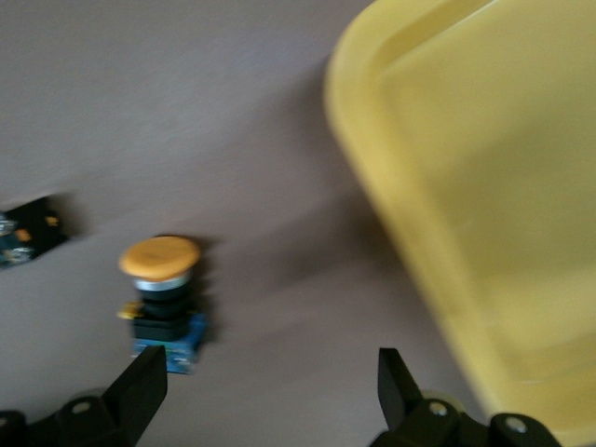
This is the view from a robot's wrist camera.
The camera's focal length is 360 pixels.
How far away does the point at (103, 15) sit from the point where this was shot? A rough figure will do.
Looks like 18 centimeters.

Is it the case that the point at (135, 264) is closer to the camera than the point at (171, 398)? (Y/N)
Y

How far is the point at (472, 219) from where the picture was taken? A rough figure will do.
20 centimeters or so.

How far back from the lens is the point at (201, 241)? A rough figure will do.
Maybe 22 centimeters.

How much more distant from the viewpoint is the point at (401, 291) than the point at (507, 108)? A rough figure will do.
About 4 centimeters further away.

Could you tell me how far apart the point at (103, 15) and the point at (201, 241) really are? A rough figure will do.
13 centimeters

